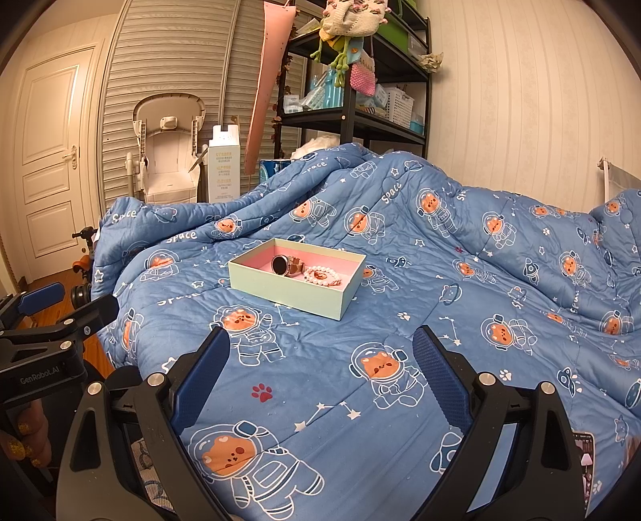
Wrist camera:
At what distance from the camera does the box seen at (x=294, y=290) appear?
0.353 m

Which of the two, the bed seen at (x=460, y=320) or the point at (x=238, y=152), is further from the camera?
The point at (x=238, y=152)

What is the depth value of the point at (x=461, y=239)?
0.553 m

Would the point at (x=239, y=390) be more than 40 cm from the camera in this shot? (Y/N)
N

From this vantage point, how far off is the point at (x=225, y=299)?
0.363 m

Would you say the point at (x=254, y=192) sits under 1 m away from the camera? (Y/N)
Y

